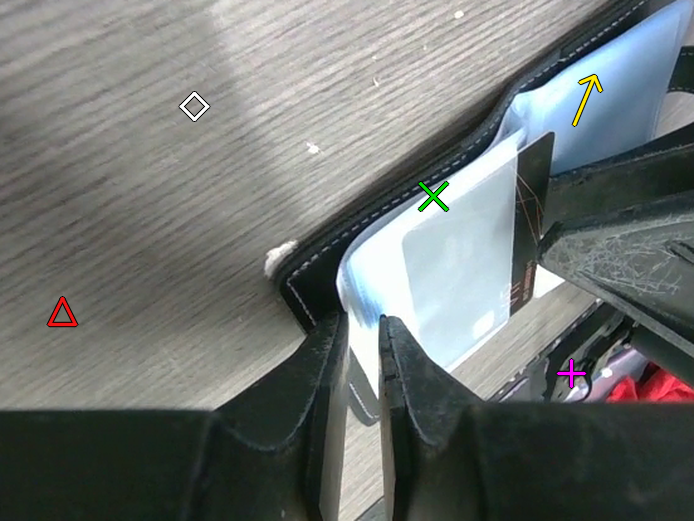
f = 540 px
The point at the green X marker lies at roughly 14 cm from the camera.
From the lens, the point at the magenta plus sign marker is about 34 cm away.
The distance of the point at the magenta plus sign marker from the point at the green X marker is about 25 cm.
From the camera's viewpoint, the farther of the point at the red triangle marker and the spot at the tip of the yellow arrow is the spot at the tip of the yellow arrow.
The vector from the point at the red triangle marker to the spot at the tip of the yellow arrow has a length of 15 cm.
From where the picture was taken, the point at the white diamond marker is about 9 cm away.
